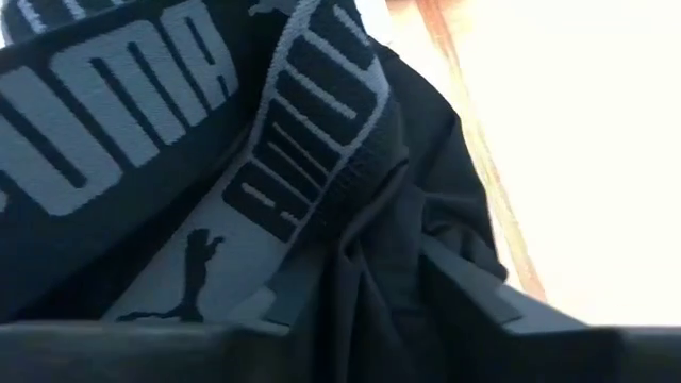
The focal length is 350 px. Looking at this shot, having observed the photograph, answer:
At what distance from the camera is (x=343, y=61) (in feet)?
0.32

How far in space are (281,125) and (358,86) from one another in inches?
1.05

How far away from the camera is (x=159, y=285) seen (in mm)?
105

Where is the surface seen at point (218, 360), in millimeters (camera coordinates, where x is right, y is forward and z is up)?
(-13, 35, -17)

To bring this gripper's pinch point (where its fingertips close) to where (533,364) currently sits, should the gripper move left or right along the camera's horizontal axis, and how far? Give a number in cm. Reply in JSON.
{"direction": "right", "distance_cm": 1.9}

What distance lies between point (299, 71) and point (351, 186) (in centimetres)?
3.8

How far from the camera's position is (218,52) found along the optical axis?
10.7cm

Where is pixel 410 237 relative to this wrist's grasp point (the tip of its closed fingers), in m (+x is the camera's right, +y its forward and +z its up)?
(0.011, 0.001, 0.005)

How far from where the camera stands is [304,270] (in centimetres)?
7.9

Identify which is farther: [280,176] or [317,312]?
[280,176]

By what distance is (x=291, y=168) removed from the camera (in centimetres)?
11.3

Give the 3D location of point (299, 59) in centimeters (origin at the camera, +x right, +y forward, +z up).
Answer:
(-1.3, 9.8, 3.9)

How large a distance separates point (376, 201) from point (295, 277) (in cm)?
4.4

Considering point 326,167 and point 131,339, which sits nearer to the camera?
point 131,339

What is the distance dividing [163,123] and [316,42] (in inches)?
1.98

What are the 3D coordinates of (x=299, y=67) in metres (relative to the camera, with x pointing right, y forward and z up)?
(-0.013, 0.099, 0.037)

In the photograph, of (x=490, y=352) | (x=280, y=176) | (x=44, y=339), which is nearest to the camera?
(x=44, y=339)

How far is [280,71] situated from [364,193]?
0.04 meters

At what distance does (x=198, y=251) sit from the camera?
0.11 m

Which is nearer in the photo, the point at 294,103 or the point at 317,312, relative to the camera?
the point at 317,312

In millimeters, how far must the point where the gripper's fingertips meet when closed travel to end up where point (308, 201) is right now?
28

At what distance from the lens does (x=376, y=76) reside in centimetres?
10.1

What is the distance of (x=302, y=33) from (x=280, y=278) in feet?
0.22

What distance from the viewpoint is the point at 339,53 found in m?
0.10

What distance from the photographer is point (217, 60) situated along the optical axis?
4.21 inches

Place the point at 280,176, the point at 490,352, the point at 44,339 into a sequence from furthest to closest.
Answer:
the point at 280,176 → the point at 490,352 → the point at 44,339
